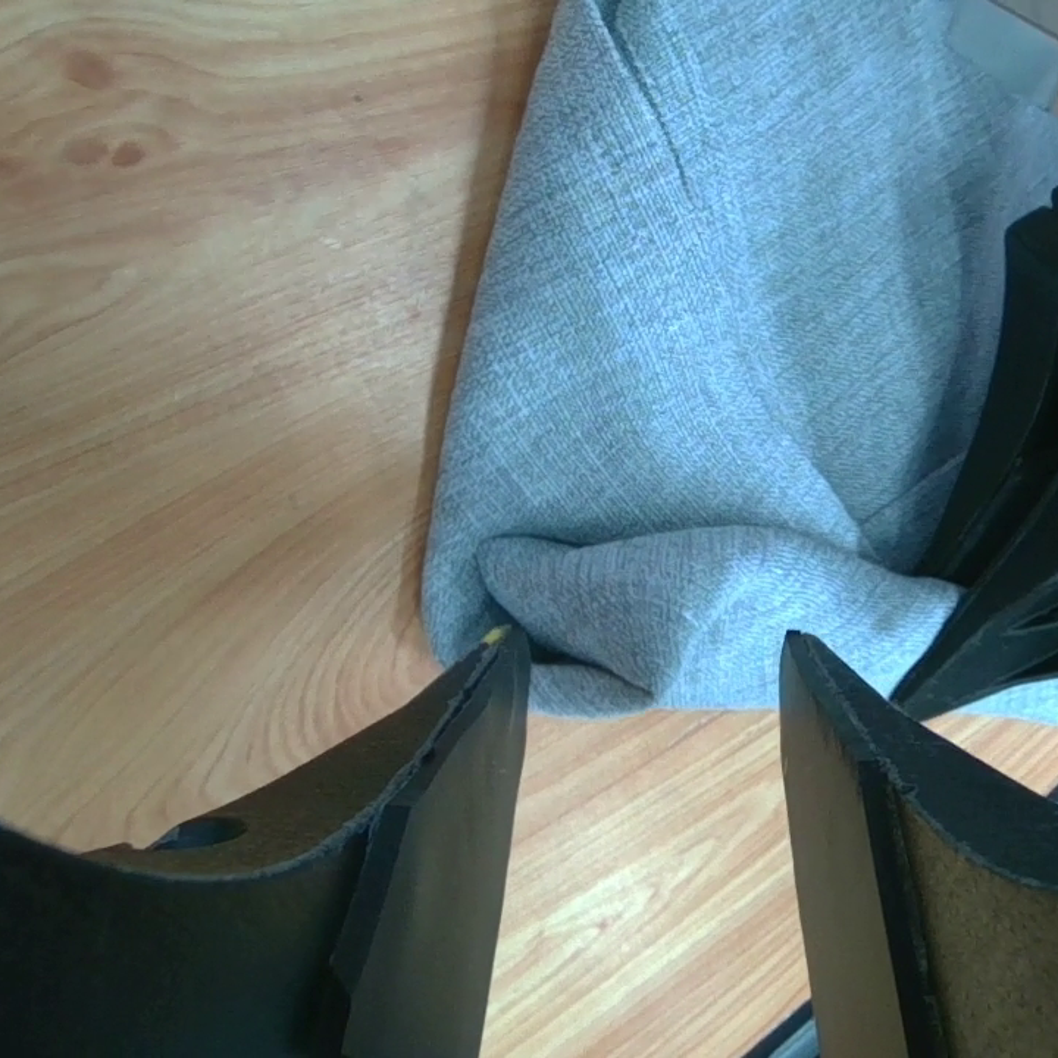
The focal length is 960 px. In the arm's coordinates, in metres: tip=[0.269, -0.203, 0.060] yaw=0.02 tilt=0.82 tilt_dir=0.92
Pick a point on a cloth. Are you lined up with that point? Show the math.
Cloth: pixel (779, 174)
Spot straight below the gripper: (542, 593)
Gap right in the image ≈ 0.064 m
Gap up in the image ≈ 0.079 m
Image right, in the arm's axes = (cos(yaw), sin(yaw)) = (cos(0.02), sin(0.02)) = (1.000, 0.020)
Image up, in the arm's axes = (-sin(yaw), cos(yaw)) = (-0.020, 1.000)
Move = gap right · image right + gap up · image up = 0.064 · (1.000, 0.020) + 0.079 · (-0.020, 1.000) = (0.062, 0.080) m
Goal = tip + move = (0.269, -0.203) + (0.062, 0.080) = (0.331, -0.123) m
Length of the move = √(0.062² + 0.080²) = 0.101 m
Lined up (within 0.02 m)? 0.101 ≥ 0.02, so no
